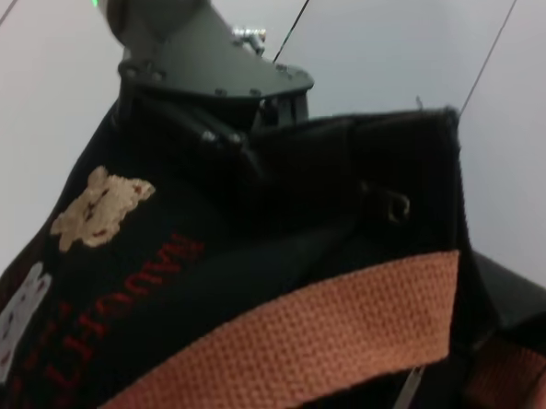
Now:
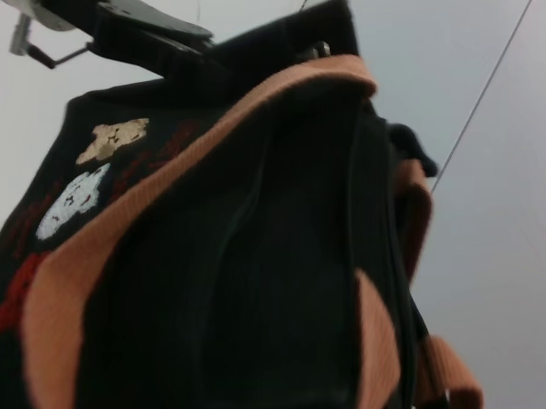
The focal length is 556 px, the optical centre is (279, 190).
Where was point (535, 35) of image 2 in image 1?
[496, 88]
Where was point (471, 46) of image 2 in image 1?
[438, 97]
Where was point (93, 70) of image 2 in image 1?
[73, 114]
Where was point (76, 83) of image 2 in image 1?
[57, 126]
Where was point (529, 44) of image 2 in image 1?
[491, 97]
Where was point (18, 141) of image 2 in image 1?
out of view
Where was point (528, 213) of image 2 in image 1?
[493, 256]
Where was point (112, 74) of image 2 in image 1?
[92, 117]
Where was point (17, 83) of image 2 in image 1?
out of view
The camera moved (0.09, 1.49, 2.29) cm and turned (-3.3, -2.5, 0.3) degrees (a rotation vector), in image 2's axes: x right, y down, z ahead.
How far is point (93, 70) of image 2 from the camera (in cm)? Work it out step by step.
Match in image 1: (73, 114)
Lens distortion: small
With the camera's turn undone = (73, 114) rotated by (3.3, 2.5, -0.3) degrees = (98, 83)
Disparity in y = 83 - 70 = 13 px
Pixels from centre = 83 - 190 = -107 px
Depth = (focal length * move down - pixels from centre * move ahead) / disparity = (556 * 1.49 - (-107) * 2.29) / 13 = (828.44 - (-245.03)) / 13 = 1073.47 / 13 = 82.6 cm
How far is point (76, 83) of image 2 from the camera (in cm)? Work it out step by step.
Match in image 1: (57, 126)
Lens distortion: small
With the camera's turn undone = (57, 126) rotated by (3.3, 2.5, -0.3) degrees = (83, 96)
Disparity in y = 96 - 83 = 13 px
Pixels from centre = 96 - 190 = -94 px
Depth = (focal length * move down - pixels from centre * move ahead) / disparity = (556 * 1.49 - (-94) * 2.29) / 13 = (828.44 - (-215.26)) / 13 = 1043.7 / 13 = 80.3 cm
